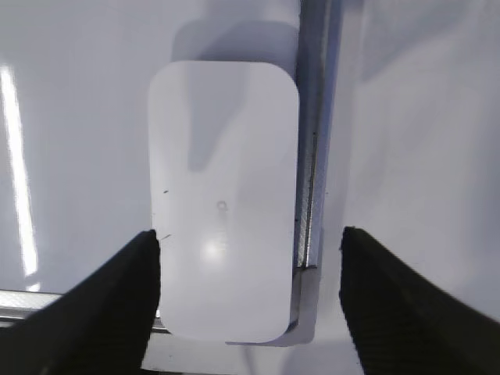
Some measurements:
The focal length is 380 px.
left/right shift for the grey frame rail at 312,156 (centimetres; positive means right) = 3.3
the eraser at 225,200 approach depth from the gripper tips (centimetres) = 4.4
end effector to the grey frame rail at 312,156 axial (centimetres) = 7.3
